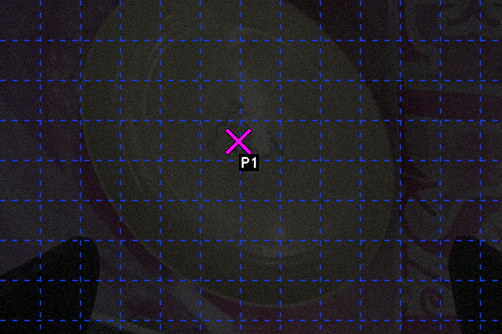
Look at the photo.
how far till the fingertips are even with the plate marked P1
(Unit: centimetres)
15.3

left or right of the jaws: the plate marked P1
left

